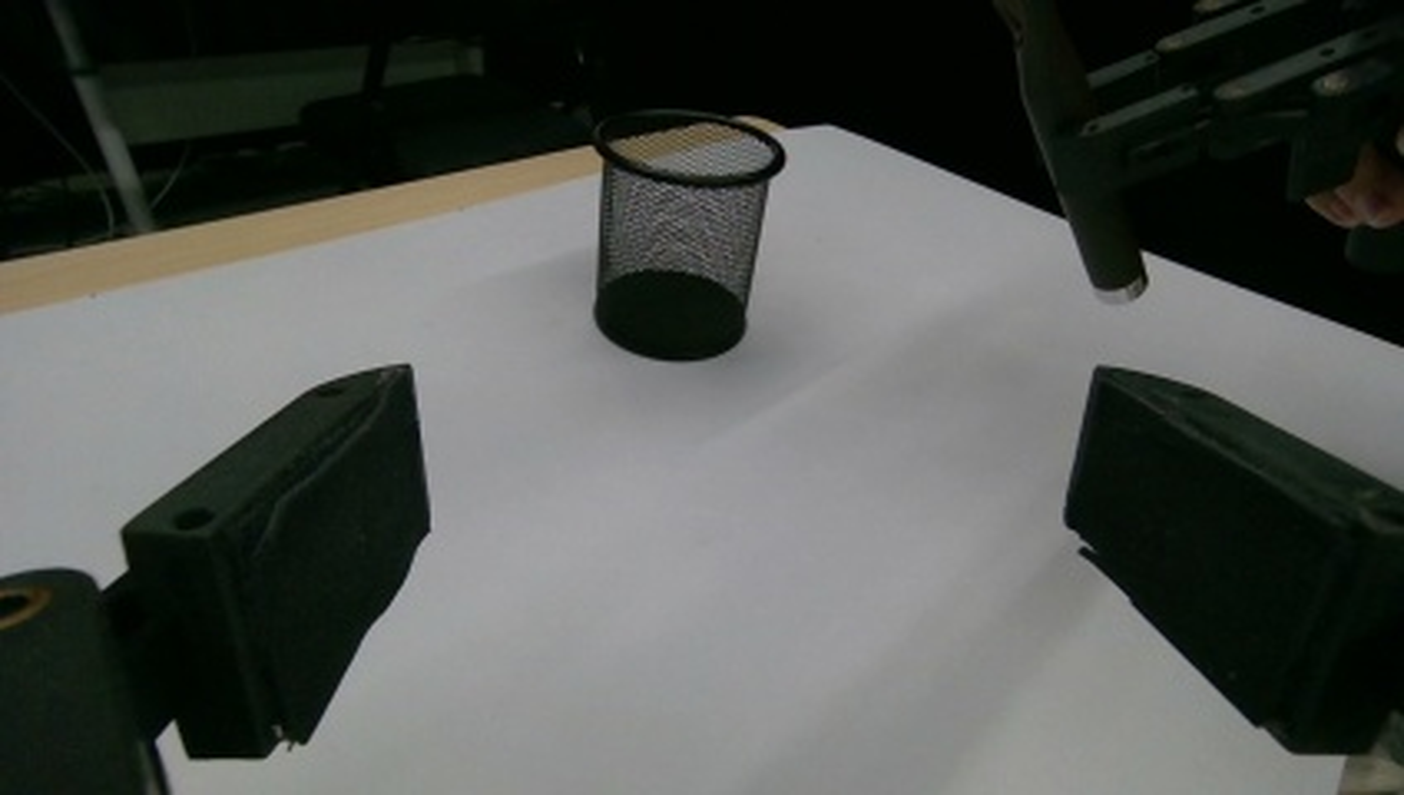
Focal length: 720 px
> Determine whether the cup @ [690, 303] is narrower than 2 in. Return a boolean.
false
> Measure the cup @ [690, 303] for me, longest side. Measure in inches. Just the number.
5.0
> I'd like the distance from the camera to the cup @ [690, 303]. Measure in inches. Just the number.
13.7
